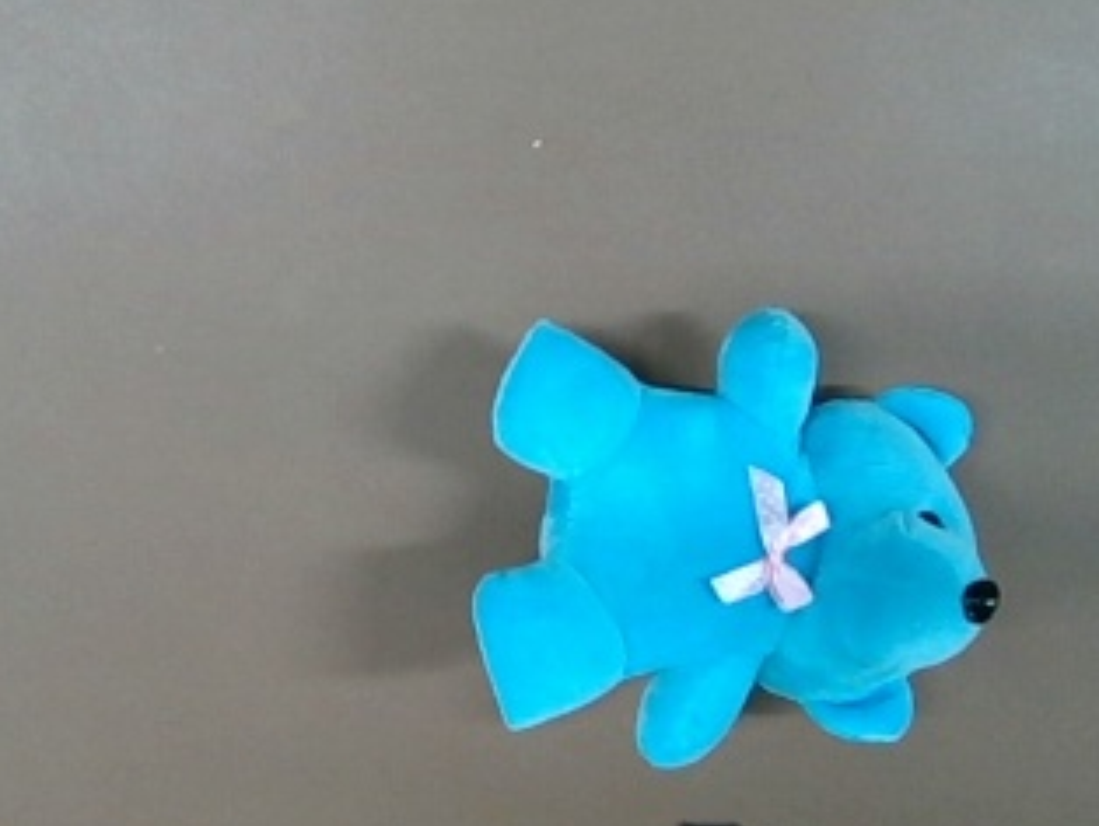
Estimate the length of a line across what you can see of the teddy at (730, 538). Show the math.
Actual size ≈ 16.1 cm
Edges: (539, 550), (972, 523)
Apparent size = √((972 − 539)² + (550 − 523)²) = 434 px
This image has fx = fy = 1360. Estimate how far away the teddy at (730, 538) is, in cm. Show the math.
Depth = focal length × actual size / apparent size = 1360 × 16.1 / 434 = 50.5 cm
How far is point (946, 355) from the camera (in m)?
0.528
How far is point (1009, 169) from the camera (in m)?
0.516
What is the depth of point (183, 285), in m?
0.539
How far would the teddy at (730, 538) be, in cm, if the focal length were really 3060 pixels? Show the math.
Depth = focal length × actual size / apparent size = 3060 × 16.1 / 434 = 113.5 cm
